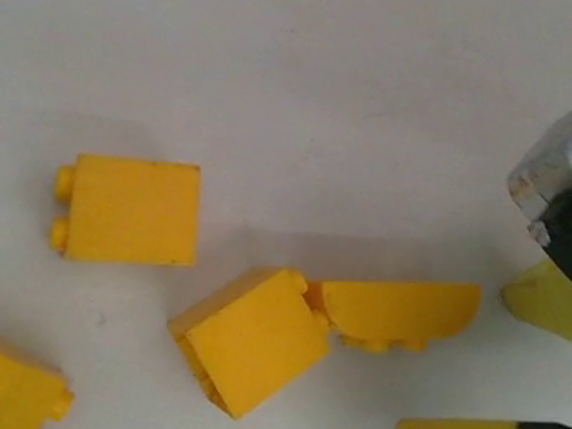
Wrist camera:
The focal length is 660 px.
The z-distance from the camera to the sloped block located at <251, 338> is 20.8 centimeters.
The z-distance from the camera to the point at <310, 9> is 25.9 centimeters.
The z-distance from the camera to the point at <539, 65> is 30.0 centimeters.
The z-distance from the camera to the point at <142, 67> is 23.3 centimeters.
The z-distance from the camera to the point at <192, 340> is 20.1 centimeters.
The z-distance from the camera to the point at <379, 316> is 22.4 centimeters.
